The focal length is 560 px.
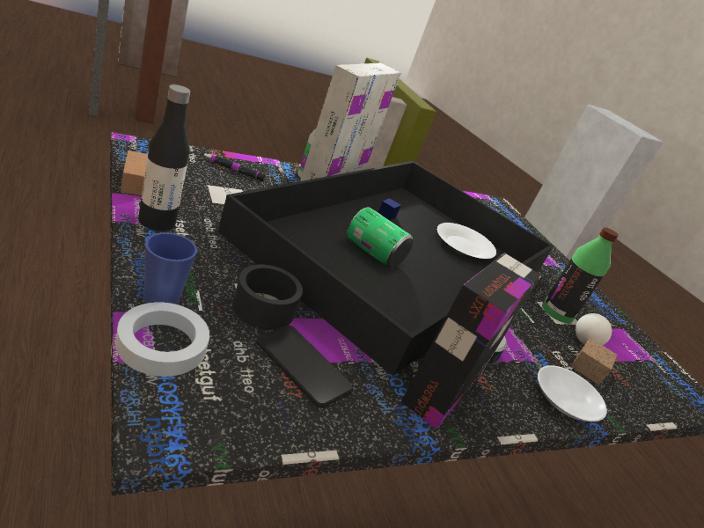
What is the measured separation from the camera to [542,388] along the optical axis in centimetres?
86.4

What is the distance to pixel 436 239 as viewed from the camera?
1.228m

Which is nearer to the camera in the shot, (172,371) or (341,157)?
(172,371)

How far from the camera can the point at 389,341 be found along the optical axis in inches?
31.32

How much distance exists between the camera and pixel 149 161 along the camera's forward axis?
2.824 ft

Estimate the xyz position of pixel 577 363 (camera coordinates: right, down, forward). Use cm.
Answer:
(39.4, 17.5, 97.5)

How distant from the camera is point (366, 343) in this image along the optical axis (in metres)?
0.823

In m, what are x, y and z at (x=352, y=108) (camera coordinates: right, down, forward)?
(0.001, -0.309, 1.110)

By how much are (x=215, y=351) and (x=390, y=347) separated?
0.243 metres

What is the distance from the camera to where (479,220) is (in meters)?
1.312

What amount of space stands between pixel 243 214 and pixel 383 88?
463 millimetres

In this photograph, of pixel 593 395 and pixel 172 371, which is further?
pixel 593 395

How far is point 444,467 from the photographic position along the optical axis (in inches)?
70.65

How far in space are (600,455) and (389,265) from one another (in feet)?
5.076

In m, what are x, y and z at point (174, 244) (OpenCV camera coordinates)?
(-0.243, -0.027, 0.764)

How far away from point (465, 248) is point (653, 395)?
1.506 ft

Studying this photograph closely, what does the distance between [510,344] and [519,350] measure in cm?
1.8

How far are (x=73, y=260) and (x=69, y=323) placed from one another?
1.135 feet

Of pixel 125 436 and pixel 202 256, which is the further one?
pixel 202 256

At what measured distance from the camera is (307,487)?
5.140ft

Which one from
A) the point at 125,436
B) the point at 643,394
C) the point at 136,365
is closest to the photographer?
the point at 125,436

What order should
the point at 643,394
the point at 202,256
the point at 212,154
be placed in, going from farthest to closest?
the point at 212,154 → the point at 643,394 → the point at 202,256

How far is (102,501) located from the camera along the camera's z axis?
1350 mm
